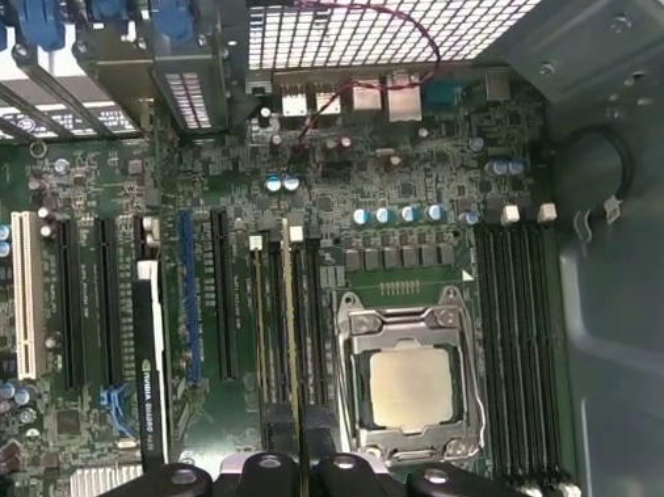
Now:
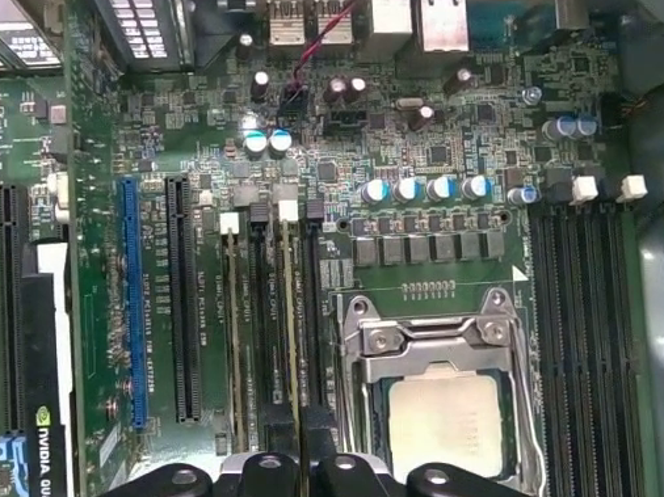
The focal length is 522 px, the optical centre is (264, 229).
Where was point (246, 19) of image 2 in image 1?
[265, 97]
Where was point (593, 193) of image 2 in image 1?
[516, 217]
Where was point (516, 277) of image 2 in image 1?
[465, 278]
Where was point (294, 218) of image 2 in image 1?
[300, 238]
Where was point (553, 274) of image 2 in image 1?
[492, 275]
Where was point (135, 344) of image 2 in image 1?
[192, 326]
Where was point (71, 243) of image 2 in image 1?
[161, 261]
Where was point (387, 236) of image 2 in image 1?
[368, 249]
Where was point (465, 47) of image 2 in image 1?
[419, 118]
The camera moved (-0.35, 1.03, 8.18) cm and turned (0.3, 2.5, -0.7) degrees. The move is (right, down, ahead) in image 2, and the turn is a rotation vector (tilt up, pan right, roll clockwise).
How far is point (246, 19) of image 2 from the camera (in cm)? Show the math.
In image 1: (265, 97)
Lens distortion: small
Corrected for the turn = (265, 97) rotated by (-0.3, -2.5, 0.7) degrees = (244, 100)
Shift in y = 100 − 19 = 81 px
Pixels from centre = 100 − 229 = -129 px
Depth = (focal length × move down − pixels from centre × move ahead) ÷ shift = (522 × 1.03 − (-129) × 8.18) ÷ 81 = (537.66 − (-1055.22)) ÷ 81 = 1592.88 ÷ 81 = 19.7 cm
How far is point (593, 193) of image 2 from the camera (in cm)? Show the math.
In image 1: (516, 217)
Lens distortion: small
Corrected for the turn = (516, 217) rotated by (-0.3, -2.5, 0.7) degrees = (489, 223)
Shift in x = 489 − 593 = -104 px
Pixels from centre = 489 − 264 = 225 px
Depth = (focal length × move right − pixels from centre × move ahead) ÷ shift = (522 × (-0.35) − 225 × 8.18) ÷ (-104) = (-182.7 − 1840.5) ÷ (-104) = -2023.2 ÷ (-104) = 19.5 cm
